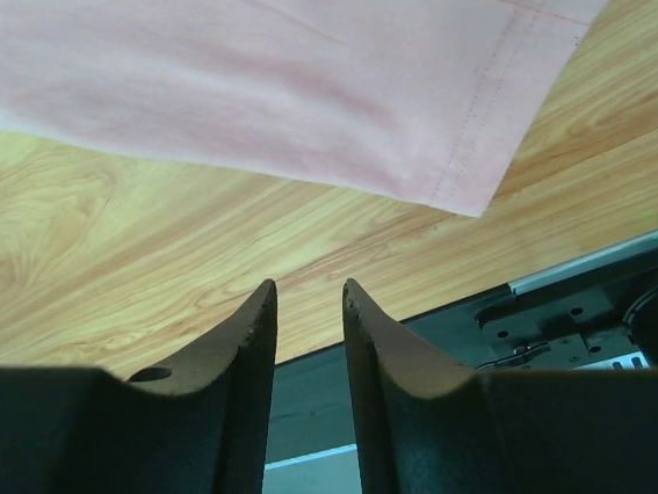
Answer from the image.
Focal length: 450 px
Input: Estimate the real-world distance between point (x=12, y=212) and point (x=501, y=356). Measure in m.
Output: 0.289 m.
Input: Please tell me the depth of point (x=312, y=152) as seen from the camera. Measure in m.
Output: 0.194 m.
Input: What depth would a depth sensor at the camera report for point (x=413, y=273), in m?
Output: 0.244 m.
